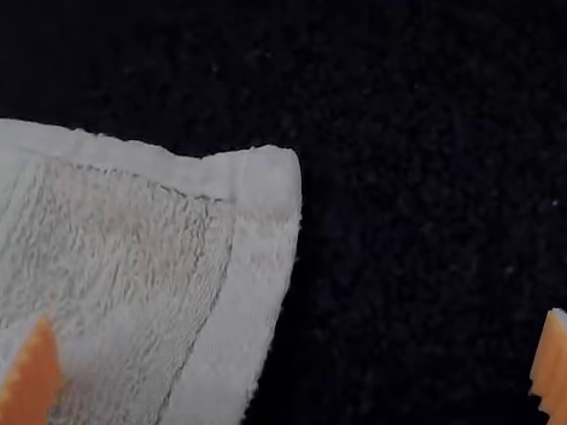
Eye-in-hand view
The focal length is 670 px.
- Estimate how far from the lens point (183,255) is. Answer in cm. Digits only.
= 12.9
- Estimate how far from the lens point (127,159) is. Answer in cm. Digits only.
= 14.4
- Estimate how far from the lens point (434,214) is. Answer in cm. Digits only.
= 12.8
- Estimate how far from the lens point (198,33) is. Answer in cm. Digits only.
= 15.6
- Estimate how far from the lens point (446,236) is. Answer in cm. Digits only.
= 12.6
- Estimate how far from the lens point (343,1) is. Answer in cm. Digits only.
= 15.0
